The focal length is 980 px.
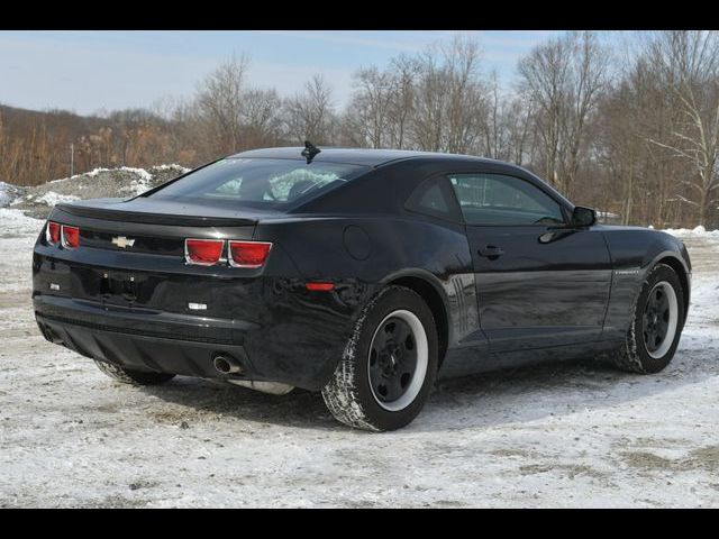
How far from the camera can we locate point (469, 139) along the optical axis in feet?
236

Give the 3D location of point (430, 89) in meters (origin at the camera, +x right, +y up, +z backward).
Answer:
(5.12, 12.95, -70.31)

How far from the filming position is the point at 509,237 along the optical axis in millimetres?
5688

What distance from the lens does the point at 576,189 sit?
7225cm

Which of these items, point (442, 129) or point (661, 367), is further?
point (442, 129)

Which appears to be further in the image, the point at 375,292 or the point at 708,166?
the point at 708,166

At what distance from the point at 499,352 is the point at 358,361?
1.19 meters

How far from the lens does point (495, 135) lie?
77125mm

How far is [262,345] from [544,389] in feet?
8.05

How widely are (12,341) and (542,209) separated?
4219mm

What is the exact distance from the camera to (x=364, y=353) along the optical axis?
475 centimetres

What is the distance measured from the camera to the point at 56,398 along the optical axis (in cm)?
551

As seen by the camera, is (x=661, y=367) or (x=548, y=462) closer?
(x=548, y=462)

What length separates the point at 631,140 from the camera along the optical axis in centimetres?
6044

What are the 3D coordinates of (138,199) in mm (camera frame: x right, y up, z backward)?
(-1196, 380, -5305)

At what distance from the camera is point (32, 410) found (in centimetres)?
518

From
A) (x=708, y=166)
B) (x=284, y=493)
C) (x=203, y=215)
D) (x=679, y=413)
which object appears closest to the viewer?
(x=284, y=493)

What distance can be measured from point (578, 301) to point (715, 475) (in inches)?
78.2

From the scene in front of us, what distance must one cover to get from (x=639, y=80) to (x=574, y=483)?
59391mm

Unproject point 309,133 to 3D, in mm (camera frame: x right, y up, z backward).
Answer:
(-3628, 9906, -71062)

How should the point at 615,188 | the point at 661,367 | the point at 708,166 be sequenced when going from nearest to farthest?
the point at 661,367
the point at 708,166
the point at 615,188

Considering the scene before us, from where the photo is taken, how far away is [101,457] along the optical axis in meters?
4.27

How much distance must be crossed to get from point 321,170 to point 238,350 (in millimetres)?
1311
